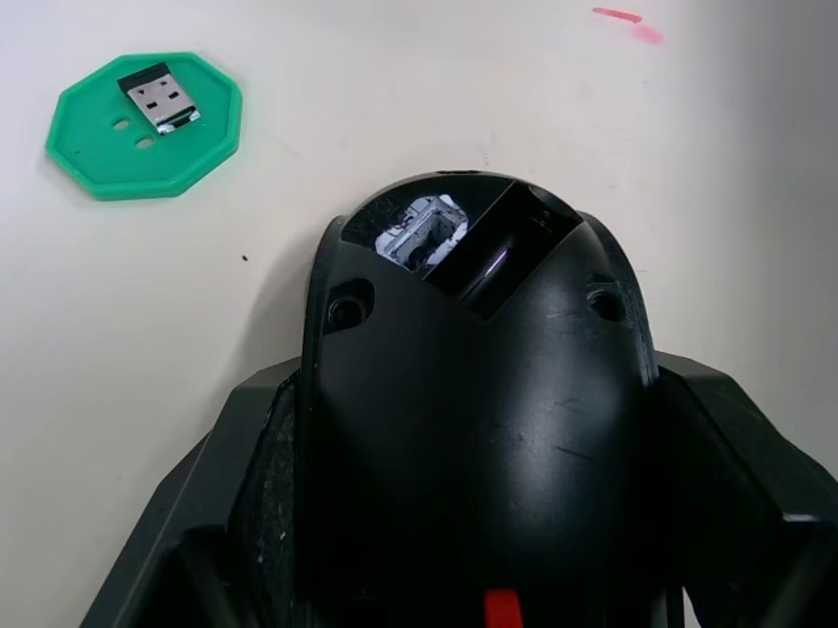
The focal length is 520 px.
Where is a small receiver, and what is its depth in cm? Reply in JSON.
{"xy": [159, 97], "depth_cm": 13.7}
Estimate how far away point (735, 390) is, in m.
0.073
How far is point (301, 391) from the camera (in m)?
0.081
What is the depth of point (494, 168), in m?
0.138
